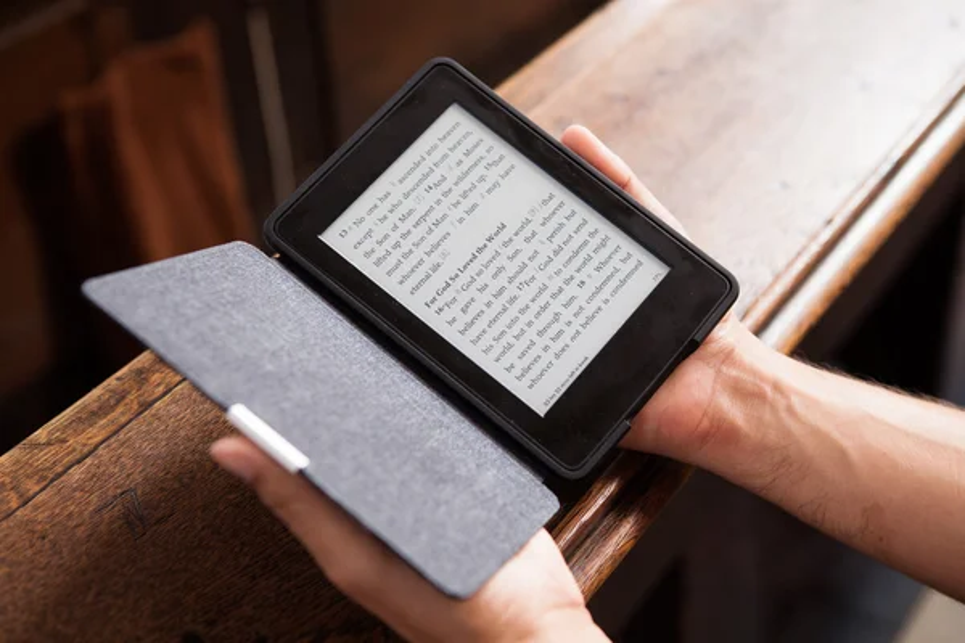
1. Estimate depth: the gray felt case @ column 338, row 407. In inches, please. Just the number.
21.2
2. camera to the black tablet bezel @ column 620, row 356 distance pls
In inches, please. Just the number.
23.9
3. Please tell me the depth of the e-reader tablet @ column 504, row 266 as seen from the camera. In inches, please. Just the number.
23.9
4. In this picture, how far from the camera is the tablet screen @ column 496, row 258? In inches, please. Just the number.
24.0
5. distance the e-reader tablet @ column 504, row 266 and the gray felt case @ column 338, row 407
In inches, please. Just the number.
4.3
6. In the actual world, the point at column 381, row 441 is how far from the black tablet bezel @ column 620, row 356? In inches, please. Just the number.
4.8
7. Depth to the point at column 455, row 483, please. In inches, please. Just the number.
21.3
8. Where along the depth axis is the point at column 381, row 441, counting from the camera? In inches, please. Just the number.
21.2
